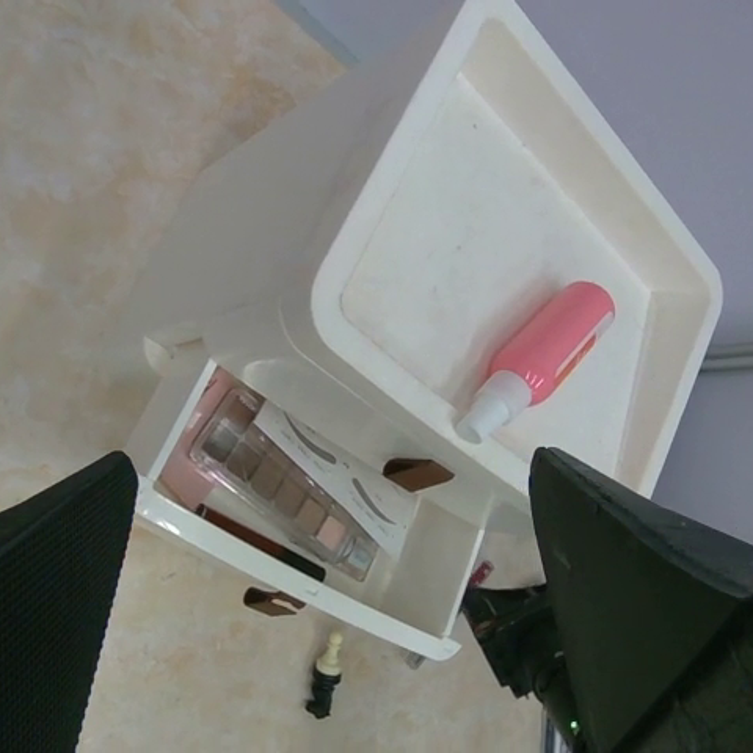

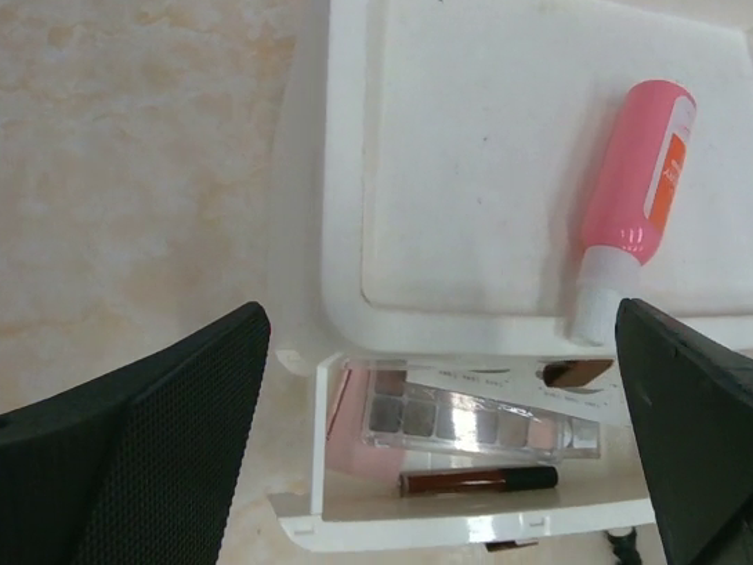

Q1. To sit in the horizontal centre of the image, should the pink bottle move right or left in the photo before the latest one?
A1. left

